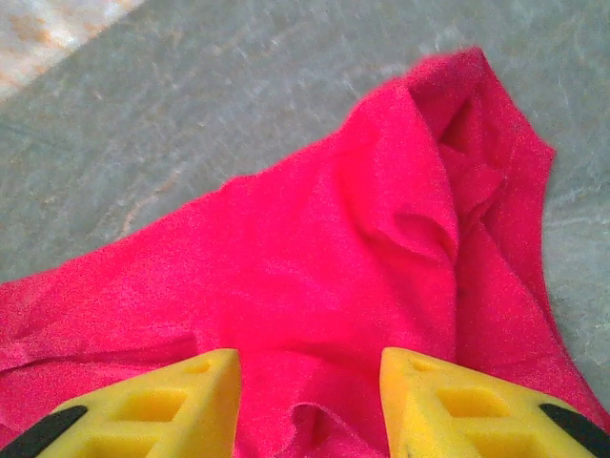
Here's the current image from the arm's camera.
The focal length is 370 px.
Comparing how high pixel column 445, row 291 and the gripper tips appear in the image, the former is higher.
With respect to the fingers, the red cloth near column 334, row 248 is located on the right.
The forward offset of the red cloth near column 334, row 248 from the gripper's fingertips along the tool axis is 0.116 m.
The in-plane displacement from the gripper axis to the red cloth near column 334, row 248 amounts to 0.014 m right and 0.031 m down.
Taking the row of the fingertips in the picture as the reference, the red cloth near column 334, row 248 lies above it.
